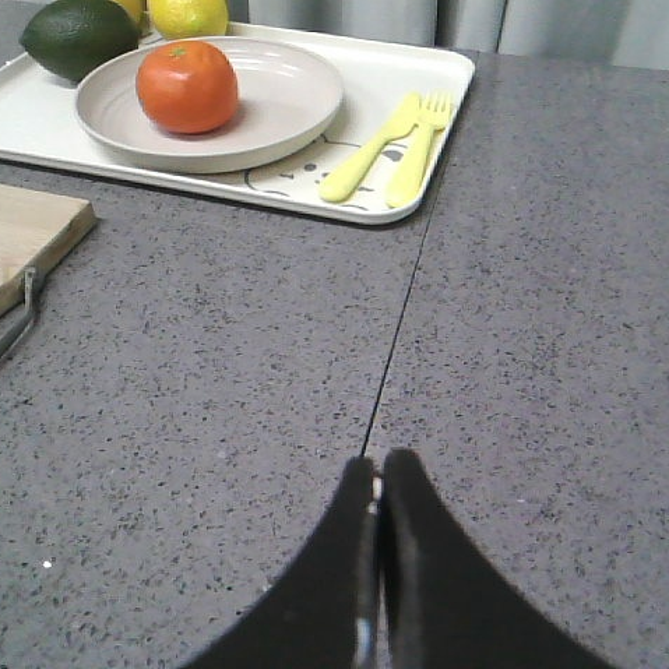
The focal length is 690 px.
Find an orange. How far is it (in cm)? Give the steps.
Location: (187, 83)
Endpoints: (137, 91), (236, 83)
Span in pixels = √((236 − 137)² + (91 − 83)²) = 99 px
True span ≈ 6.9 cm
Distance from the camera = focal length × true span / span in pixels = 690 × 6.9 / 99 = 48.1 cm
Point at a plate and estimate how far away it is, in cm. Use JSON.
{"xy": [289, 88], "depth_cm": 58.6}
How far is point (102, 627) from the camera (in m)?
0.259
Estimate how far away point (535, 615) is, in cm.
6.9
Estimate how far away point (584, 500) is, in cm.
30.2
